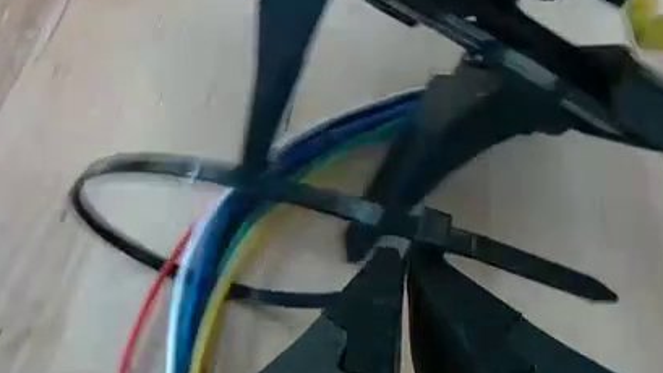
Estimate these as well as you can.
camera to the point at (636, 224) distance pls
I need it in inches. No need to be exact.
Around 8 in.

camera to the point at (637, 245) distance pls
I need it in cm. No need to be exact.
Roughly 20 cm.

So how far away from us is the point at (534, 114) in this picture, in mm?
Estimated at 153 mm.

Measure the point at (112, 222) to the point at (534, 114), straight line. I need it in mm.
Around 135 mm, point to point.

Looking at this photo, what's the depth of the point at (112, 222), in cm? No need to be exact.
Somewhere near 17 cm.

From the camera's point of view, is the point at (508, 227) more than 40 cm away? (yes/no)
no

